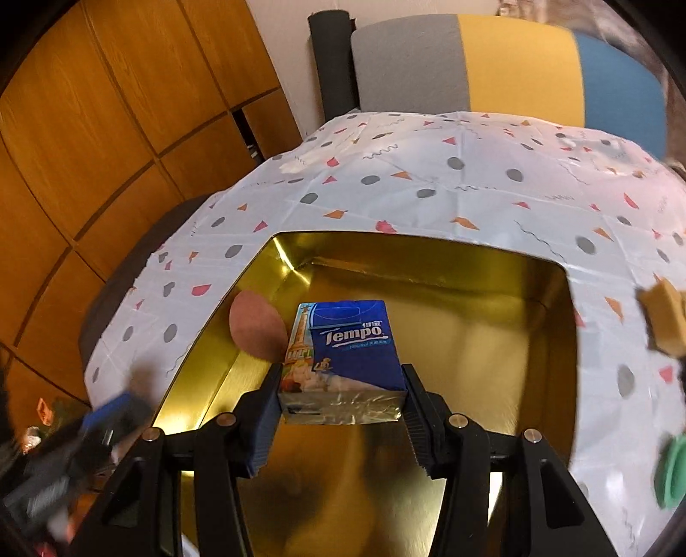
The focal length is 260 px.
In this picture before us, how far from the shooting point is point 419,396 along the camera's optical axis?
9.3 cm

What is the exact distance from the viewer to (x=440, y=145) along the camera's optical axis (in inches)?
15.15

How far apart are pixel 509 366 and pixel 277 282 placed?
0.24 metres

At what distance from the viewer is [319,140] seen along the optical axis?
0.61 m

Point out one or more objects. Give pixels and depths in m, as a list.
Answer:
- brown makeup sponge (256,328): 0.209 m
- blue Tempo tissue pack (347,356): 0.112 m
- counter (429,180): 0.346 m
- shiny gold tin tray (429,266): 0.219 m

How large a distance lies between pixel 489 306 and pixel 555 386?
9.5 cm

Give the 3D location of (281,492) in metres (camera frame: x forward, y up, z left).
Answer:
(0.155, -0.146, 0.045)

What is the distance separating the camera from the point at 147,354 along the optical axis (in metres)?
0.29

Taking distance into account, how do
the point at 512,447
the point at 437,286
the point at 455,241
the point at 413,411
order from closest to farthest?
the point at 512,447 < the point at 413,411 < the point at 455,241 < the point at 437,286

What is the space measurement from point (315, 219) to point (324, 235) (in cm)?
11.6

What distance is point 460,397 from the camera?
6.57 inches

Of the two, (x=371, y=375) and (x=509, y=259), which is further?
(x=509, y=259)

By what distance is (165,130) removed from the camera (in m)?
0.61

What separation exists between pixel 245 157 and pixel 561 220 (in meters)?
1.14

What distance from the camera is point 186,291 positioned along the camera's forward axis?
13.62 inches

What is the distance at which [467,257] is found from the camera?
194 millimetres

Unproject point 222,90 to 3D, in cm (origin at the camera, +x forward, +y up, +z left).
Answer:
(73.2, 84.6, 48.2)

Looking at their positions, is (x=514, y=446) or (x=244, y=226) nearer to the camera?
(x=514, y=446)
